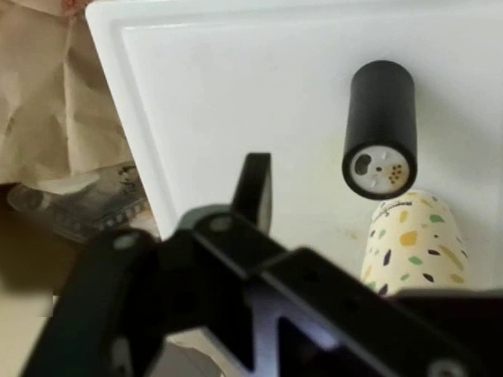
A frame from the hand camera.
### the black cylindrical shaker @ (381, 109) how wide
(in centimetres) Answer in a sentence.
The true width of the black cylindrical shaker @ (381, 109) is 3.6 centimetres.

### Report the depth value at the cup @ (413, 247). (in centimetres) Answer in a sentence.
From the viewpoint of this photo, the cup @ (413, 247) is 31.8 centimetres away.

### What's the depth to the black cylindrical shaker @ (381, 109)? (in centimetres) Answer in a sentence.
Along the camera's viewing axis, the black cylindrical shaker @ (381, 109) is 28.1 centimetres out.

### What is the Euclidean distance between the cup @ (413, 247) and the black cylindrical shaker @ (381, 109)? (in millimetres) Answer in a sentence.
The distance separating the cup @ (413, 247) and the black cylindrical shaker @ (381, 109) is roughly 93 millimetres.

